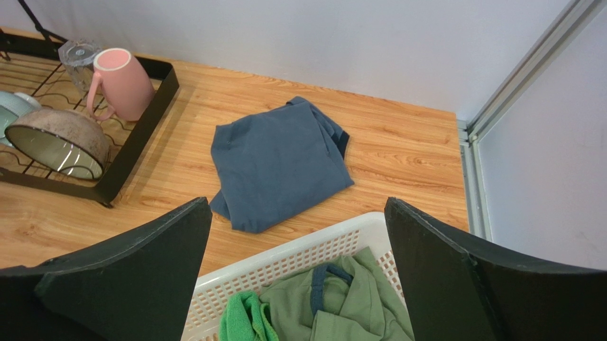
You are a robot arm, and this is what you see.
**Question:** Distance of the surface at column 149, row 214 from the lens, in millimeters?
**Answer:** ~489 mm.

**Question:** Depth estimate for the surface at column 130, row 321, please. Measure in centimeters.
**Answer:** ~8.0 cm.

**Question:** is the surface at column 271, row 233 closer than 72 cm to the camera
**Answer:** Yes.

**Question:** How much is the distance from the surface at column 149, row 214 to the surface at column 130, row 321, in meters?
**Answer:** ~0.454 m.

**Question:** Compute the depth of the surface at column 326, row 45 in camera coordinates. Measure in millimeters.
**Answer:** ~592 mm.

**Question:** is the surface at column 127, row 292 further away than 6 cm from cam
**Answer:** Yes.

